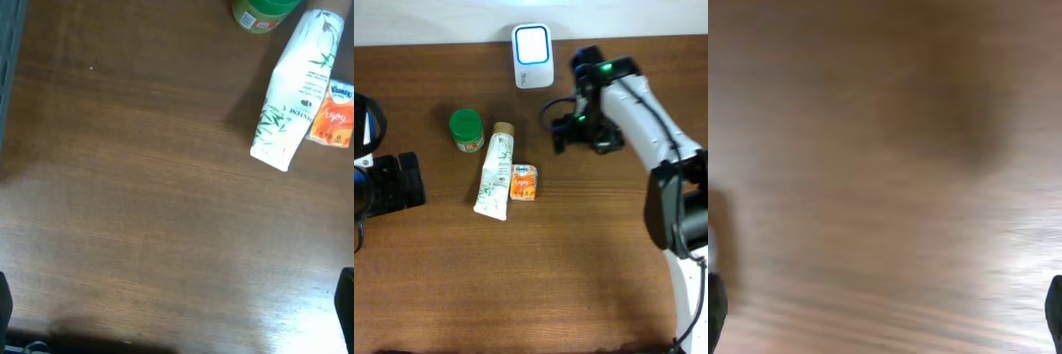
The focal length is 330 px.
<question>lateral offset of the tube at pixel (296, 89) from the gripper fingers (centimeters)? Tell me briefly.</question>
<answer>Approximately 14.1 cm right.</answer>
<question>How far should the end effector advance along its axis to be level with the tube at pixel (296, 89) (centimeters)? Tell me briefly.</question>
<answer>Approx. 32.2 cm.</answer>
